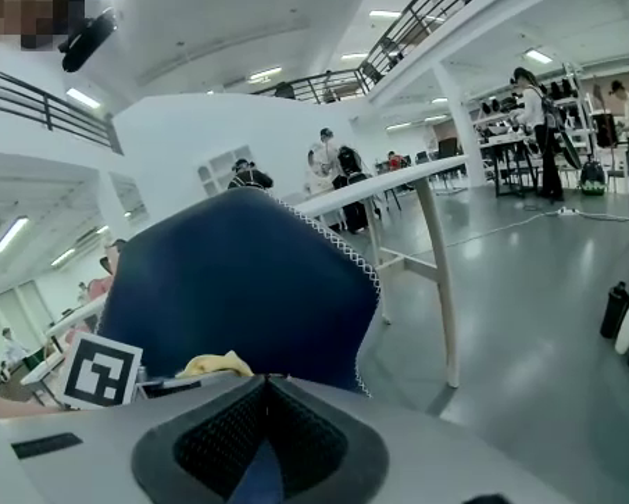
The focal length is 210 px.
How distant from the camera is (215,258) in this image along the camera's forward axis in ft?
0.89

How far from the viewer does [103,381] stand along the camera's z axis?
0.321ft

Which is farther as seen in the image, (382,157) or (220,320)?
(382,157)

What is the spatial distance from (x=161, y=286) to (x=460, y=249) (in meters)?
2.10

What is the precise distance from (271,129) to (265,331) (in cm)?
375.7

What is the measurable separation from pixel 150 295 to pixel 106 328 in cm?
10.7

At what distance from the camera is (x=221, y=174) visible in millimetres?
3015

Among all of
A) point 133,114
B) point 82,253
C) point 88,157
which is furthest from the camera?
point 82,253

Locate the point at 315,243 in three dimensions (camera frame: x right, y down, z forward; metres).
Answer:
(0.002, -0.011, 0.279)

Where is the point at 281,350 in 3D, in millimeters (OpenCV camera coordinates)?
(-42, 135, 265)

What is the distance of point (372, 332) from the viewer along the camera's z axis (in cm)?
109.2

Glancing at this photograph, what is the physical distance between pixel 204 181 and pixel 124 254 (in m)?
3.23

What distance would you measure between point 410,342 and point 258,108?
152.22 inches

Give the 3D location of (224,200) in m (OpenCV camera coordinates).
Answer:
(-0.138, -0.082, 0.301)

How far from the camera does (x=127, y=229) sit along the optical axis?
7.065ft

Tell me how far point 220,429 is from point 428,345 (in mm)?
1061

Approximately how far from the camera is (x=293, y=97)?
4786 millimetres

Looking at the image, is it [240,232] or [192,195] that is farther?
[192,195]

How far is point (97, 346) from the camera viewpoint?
0.363 ft

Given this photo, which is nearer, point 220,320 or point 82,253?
point 220,320

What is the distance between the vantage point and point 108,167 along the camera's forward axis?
6.765 ft

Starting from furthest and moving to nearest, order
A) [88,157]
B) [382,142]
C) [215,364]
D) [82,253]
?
[382,142] > [82,253] > [88,157] > [215,364]

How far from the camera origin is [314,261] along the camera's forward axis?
27.8cm
